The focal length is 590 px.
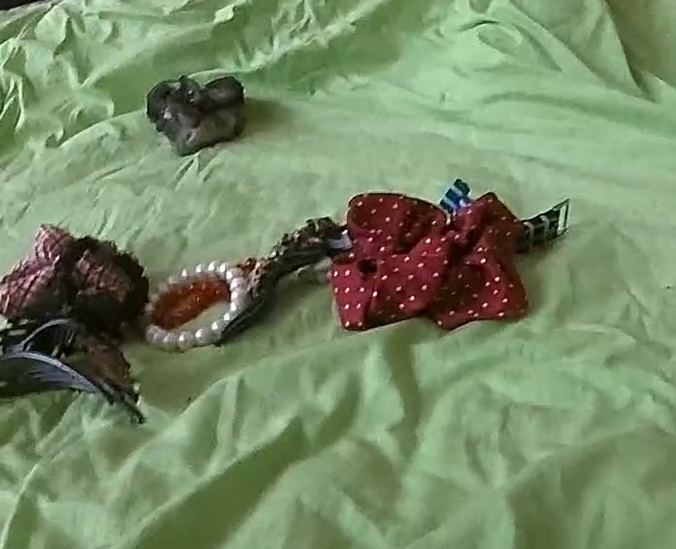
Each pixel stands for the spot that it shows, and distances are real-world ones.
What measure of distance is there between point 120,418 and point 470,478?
15.4 centimetres

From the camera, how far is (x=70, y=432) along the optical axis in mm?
245

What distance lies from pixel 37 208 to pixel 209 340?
291 millimetres

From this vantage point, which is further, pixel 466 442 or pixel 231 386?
pixel 231 386

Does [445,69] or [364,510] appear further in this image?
[445,69]

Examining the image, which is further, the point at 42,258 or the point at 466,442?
the point at 42,258

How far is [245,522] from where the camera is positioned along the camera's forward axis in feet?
0.611

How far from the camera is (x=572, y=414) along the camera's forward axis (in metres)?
0.211

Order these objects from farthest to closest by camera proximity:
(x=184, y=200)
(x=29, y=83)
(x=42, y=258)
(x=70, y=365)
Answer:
1. (x=29, y=83)
2. (x=184, y=200)
3. (x=42, y=258)
4. (x=70, y=365)

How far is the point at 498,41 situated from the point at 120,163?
0.363 meters

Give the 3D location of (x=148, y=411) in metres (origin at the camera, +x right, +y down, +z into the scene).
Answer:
(-0.085, 0.055, 0.247)

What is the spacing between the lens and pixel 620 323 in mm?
255

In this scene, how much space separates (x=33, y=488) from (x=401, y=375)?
164 mm

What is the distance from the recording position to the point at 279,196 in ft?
1.377

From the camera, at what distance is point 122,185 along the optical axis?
47.0 centimetres

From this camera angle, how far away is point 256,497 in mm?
196

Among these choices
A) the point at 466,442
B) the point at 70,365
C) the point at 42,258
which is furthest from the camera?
the point at 42,258

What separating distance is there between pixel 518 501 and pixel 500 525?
0.011 metres

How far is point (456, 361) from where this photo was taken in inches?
9.74

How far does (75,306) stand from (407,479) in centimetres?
17.8

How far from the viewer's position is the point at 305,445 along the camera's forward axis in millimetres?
215

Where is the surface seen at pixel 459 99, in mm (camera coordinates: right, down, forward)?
(101, -160, 511)

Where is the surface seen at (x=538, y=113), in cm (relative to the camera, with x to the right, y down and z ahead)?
(16.0, -14.2, 46.9)
